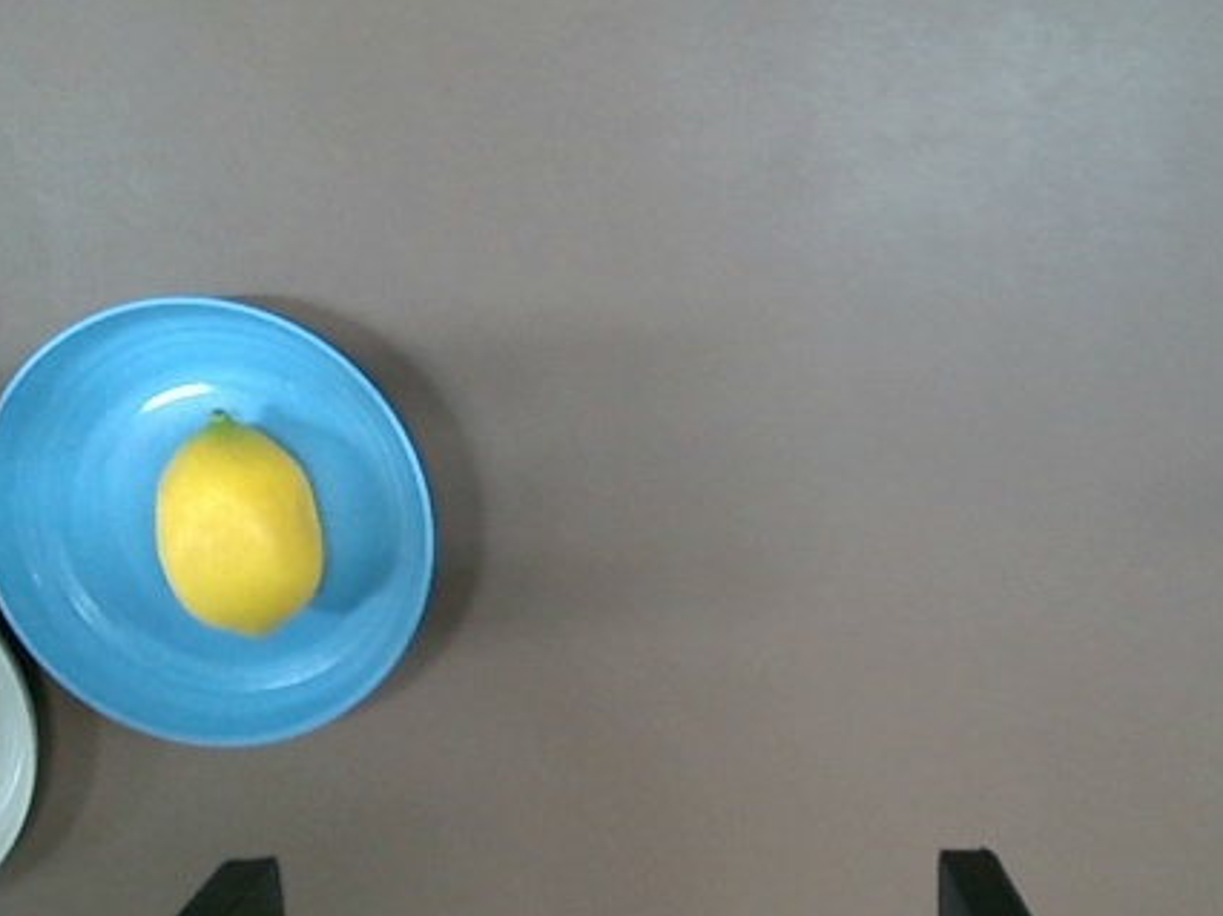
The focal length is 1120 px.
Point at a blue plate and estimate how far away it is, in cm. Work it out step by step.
Position in the image: (78, 615)
Endpoints: (203, 300), (203, 745)
Apparent size = 745 - 300 = 445 px
Actual size ≈ 19.4 cm
Depth = focal length * actual size / apparent size = 1120 * 19.4 / 445 = 48.8 cm
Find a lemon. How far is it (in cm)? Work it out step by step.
Position in the image: (239, 526)
Endpoints: (239, 423), (239, 633)
Apparent size = 633 - 423 = 210 px
Actual size ≈ 8.3 cm
Depth = focal length * actual size / apparent size = 1120 * 8.3 / 210 = 44.3 cm
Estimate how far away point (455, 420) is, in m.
0.475
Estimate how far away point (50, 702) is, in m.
0.505
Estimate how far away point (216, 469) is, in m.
0.423
